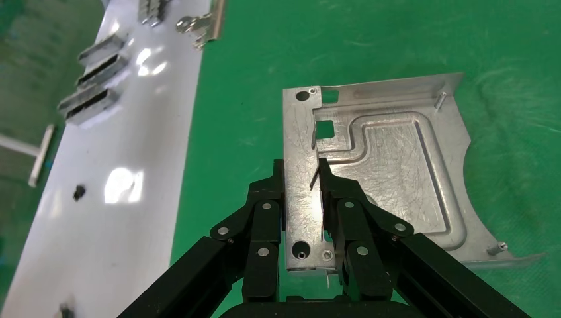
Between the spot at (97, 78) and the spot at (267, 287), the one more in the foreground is the spot at (267, 287).
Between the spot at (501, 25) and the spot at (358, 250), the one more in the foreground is the spot at (358, 250).
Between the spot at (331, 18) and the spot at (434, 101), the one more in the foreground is the spot at (434, 101).
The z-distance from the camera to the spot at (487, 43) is 21.1 cm.
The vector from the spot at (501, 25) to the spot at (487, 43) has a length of 1.7 cm.
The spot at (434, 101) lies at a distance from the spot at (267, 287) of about 16.7 cm.
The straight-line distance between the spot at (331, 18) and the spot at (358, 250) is 25.1 cm.
